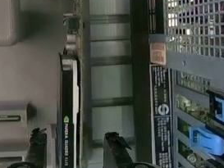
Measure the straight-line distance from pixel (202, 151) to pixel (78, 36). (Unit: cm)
10.6

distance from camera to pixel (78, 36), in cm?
22.4

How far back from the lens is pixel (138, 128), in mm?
310

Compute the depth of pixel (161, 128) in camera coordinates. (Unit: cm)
31.2

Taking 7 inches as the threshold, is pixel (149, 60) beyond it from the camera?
Yes

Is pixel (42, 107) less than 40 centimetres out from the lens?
Yes

